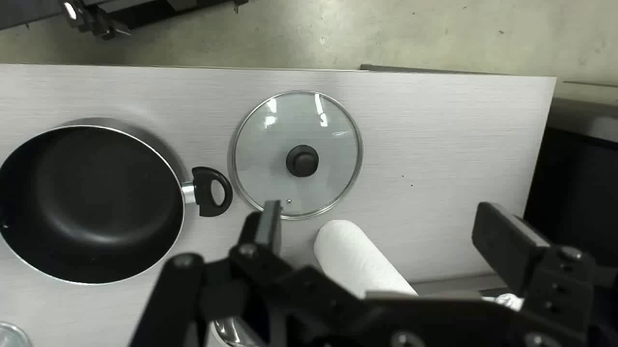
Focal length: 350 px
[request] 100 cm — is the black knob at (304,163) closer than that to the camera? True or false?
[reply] True
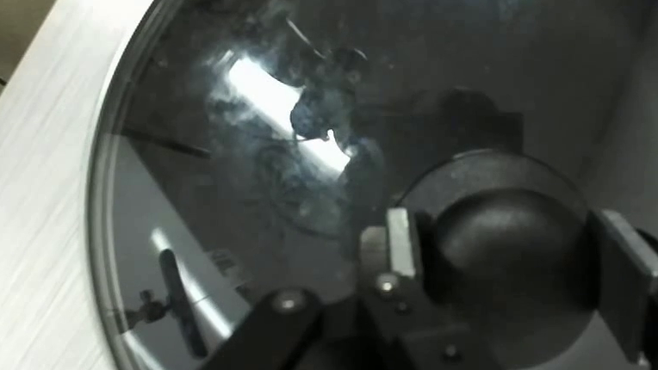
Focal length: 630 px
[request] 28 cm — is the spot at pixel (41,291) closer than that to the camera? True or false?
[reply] False
